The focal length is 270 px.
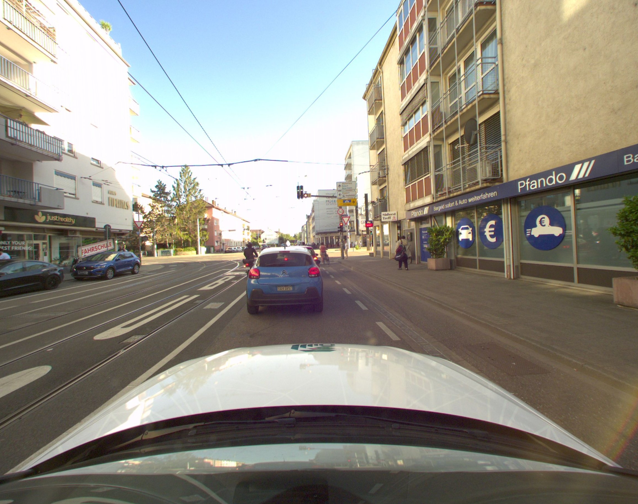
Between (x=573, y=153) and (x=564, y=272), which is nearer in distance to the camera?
(x=573, y=153)

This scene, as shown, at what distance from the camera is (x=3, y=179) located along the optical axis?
14.0 m

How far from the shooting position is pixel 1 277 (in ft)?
31.1

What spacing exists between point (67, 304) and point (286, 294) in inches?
276

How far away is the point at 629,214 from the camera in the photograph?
15.3 feet

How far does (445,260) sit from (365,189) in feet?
176

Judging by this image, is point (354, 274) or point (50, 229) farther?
point (50, 229)

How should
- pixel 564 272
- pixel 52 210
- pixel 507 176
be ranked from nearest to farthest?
pixel 564 272, pixel 507 176, pixel 52 210

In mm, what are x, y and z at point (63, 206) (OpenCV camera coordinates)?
(-14719, -2584, 14839)

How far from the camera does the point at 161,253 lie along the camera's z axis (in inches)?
2213

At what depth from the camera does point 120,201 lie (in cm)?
2194

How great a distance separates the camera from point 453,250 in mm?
11608

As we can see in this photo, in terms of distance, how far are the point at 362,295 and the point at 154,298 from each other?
625cm

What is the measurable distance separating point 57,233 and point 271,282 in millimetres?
20194

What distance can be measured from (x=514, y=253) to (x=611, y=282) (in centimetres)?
335

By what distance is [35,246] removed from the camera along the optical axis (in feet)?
58.0

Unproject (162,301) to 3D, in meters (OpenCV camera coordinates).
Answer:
(-4.53, 1.39, 7.64)

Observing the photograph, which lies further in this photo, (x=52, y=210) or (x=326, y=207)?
(x=326, y=207)

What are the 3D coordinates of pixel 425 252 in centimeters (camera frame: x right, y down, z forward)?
(557, 0, 1433)

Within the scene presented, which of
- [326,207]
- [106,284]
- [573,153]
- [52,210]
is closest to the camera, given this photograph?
[573,153]

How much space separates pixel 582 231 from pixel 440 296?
3496 mm

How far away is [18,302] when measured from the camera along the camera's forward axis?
28.4 feet

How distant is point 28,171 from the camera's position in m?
14.5
